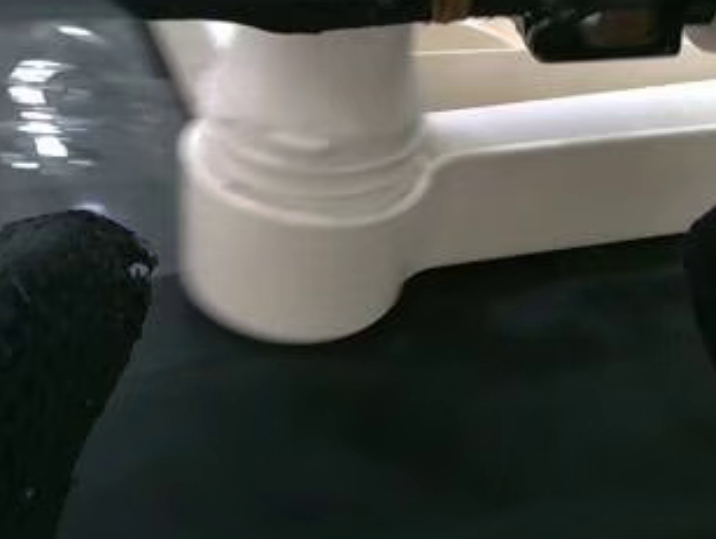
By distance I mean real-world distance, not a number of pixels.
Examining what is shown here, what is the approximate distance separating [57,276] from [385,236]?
0.162 m

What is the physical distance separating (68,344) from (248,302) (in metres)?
0.160

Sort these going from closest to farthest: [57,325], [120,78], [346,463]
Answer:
1. [57,325]
2. [346,463]
3. [120,78]

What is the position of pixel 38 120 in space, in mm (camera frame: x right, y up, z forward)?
(-104, 48, 302)

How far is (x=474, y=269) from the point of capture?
0.283 m

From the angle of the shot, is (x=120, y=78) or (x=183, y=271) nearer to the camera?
(x=183, y=271)

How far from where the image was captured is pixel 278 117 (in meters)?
0.217

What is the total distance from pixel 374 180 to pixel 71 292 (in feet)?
0.500

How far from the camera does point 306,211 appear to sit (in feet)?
0.750

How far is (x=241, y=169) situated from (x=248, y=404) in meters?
0.056

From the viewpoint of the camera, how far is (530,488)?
0.760 feet

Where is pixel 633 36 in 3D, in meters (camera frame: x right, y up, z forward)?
(0.049, 0.041, 0.166)

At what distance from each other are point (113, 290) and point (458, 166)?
0.167 meters

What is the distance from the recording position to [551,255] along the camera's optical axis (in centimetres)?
29.3

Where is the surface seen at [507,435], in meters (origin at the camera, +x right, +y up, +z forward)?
(0.036, -0.040, 0.240)

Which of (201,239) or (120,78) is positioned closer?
(201,239)

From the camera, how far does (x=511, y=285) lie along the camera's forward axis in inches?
11.02

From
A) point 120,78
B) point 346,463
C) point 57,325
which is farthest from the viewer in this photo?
point 120,78

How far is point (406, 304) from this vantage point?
26.7cm

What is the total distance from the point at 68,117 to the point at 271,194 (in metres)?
0.113

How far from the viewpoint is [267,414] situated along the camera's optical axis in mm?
229

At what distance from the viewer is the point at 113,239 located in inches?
3.82

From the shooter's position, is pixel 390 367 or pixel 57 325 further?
pixel 390 367
